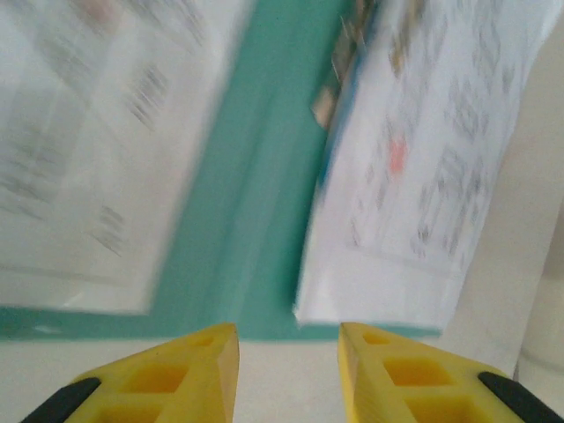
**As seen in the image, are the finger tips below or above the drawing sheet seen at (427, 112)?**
below

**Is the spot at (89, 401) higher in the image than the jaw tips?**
no

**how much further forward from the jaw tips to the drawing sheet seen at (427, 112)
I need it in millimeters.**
152 millimeters

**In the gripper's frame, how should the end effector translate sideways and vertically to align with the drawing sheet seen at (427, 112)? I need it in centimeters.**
8.8 centimeters right / 3.4 centimeters up

